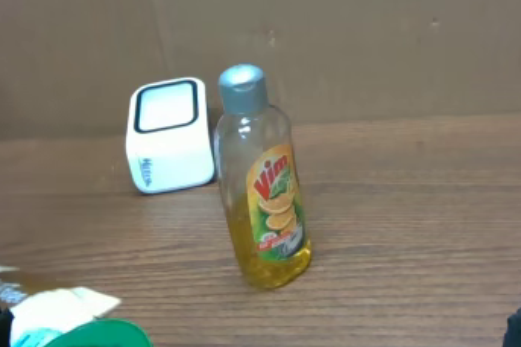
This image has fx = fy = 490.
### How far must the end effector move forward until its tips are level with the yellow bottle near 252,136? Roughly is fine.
About 23 centimeters

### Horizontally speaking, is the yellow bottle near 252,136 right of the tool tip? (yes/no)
No

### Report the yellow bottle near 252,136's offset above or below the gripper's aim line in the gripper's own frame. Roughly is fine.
Down: 6 centimeters

